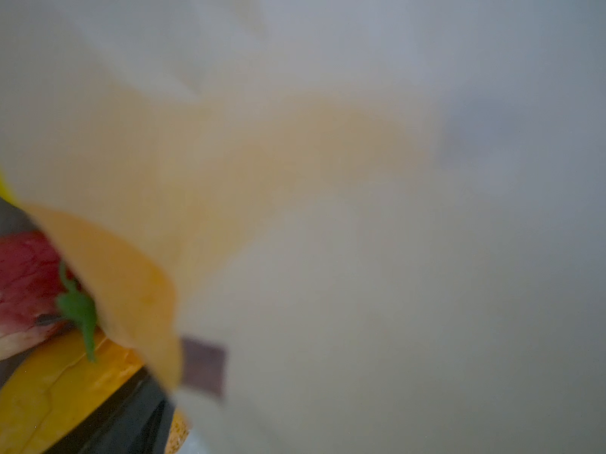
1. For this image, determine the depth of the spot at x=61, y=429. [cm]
9.5 centimetres
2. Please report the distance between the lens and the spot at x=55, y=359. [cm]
10.0 centimetres
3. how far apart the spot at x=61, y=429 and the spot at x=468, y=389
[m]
0.231 metres
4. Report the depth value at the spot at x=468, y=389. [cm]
18.8 centimetres
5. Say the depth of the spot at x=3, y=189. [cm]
11.6 centimetres
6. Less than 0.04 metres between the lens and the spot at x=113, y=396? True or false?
false
